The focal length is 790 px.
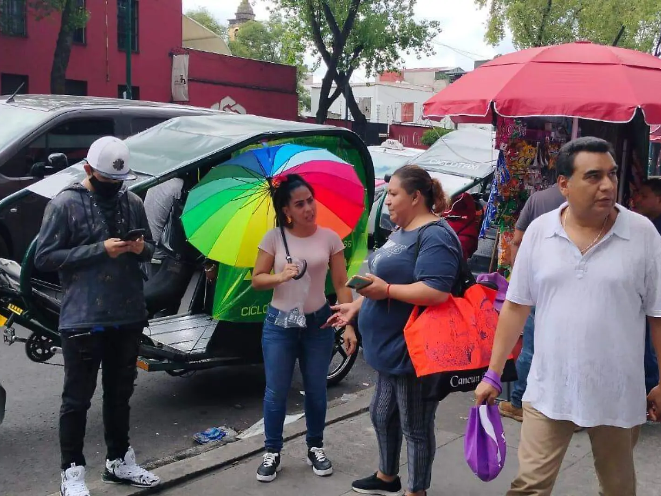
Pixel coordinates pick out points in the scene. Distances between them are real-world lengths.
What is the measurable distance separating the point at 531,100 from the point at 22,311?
12.6ft

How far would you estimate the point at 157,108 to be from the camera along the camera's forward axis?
10.1 m

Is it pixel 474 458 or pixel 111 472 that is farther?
pixel 111 472

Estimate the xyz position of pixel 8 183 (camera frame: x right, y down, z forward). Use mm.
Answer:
(-3438, -687, 8483)

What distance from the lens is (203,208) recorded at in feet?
15.5

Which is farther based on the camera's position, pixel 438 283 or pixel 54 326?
pixel 54 326

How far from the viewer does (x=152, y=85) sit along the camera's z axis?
2937 centimetres

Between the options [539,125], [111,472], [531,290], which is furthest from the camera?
[539,125]

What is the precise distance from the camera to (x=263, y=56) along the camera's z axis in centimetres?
6105

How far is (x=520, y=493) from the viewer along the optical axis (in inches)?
127

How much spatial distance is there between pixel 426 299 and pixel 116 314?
62.0 inches

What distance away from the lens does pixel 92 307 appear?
3.97 metres

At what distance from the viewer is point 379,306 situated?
3823 millimetres

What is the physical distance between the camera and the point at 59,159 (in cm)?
541

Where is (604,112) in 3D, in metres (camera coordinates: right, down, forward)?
(1.97, -0.97, 5.69)

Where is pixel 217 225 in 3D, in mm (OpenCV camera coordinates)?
(-655, -131, 4620)

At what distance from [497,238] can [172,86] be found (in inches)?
963

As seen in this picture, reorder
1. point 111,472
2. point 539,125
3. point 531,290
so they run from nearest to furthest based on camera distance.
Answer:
point 531,290 < point 111,472 < point 539,125

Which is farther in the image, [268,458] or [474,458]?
[268,458]

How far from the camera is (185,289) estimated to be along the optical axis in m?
6.06

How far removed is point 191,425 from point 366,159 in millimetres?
2450

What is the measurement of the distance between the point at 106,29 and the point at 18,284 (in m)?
24.6

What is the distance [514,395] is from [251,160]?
96.9 inches
